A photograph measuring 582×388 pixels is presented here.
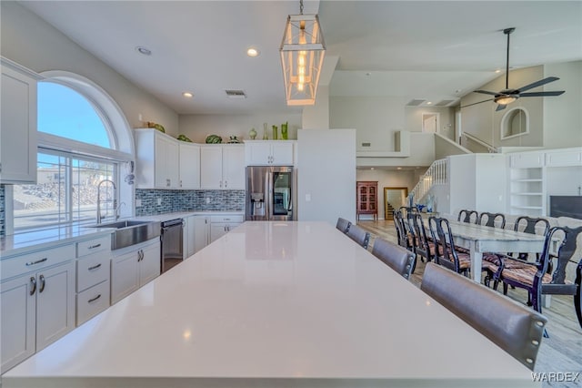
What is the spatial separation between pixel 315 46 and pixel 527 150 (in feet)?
25.5

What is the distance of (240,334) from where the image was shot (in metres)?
0.61

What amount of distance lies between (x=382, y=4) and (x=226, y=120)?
3.34 m

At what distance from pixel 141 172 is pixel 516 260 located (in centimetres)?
472

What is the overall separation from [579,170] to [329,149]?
20.1 feet

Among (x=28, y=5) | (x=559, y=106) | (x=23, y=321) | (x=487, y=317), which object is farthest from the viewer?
(x=559, y=106)

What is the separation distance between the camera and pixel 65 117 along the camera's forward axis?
278cm

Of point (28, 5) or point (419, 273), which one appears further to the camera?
point (419, 273)

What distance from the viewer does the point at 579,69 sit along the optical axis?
248 inches

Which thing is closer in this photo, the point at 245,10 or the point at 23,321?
the point at 23,321

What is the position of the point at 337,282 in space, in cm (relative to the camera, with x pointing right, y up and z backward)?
(18, -34, -99)

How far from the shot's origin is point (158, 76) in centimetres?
343

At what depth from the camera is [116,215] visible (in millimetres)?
3410

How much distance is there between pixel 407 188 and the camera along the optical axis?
11.2 meters

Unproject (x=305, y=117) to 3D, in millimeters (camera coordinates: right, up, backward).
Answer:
(280, 1529, -5094)

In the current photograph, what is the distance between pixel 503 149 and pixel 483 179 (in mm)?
1062

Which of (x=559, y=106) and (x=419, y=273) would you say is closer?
(x=419, y=273)

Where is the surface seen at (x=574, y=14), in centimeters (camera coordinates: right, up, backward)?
(380, 241, -343)

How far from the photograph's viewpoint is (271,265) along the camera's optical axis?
4.00ft

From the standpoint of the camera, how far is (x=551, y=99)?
6.55 m

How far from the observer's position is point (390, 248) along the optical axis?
1.43 metres

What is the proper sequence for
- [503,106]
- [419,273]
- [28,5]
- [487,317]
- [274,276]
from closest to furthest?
[487,317] → [274,276] → [28,5] → [419,273] → [503,106]

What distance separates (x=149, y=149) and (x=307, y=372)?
403cm
